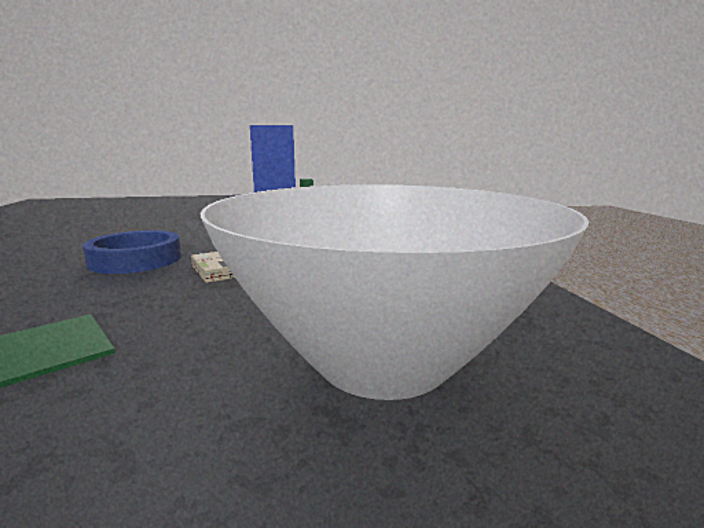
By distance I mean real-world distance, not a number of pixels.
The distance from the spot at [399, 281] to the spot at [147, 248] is 36.2 cm.
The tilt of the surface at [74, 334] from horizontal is 0°.
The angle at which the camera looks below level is 17°.
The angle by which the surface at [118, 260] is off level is 90°.
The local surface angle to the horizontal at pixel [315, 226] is 63°.
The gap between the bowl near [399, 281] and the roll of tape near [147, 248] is 20.7 cm.
